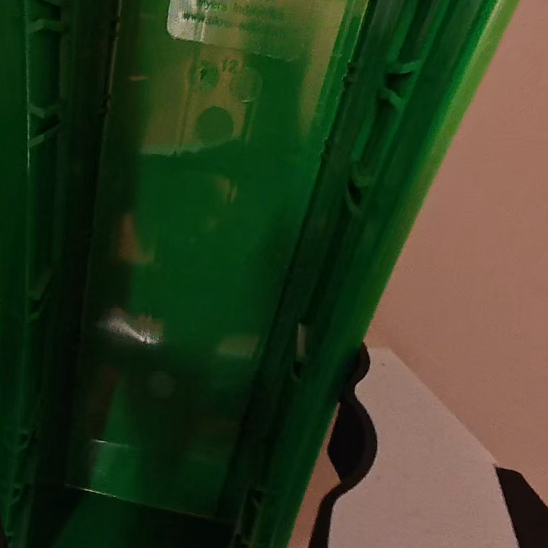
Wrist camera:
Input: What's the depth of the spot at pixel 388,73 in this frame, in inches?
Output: About 5.8 inches from the camera.
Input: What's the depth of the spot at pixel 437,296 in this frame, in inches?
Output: About 12.7 inches from the camera.
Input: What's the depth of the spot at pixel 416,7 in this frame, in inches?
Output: About 5.6 inches from the camera.
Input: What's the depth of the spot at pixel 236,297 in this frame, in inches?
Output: About 7.9 inches from the camera.
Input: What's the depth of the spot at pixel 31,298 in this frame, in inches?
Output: About 5.7 inches from the camera.
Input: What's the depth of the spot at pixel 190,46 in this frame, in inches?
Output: About 7.0 inches from the camera.
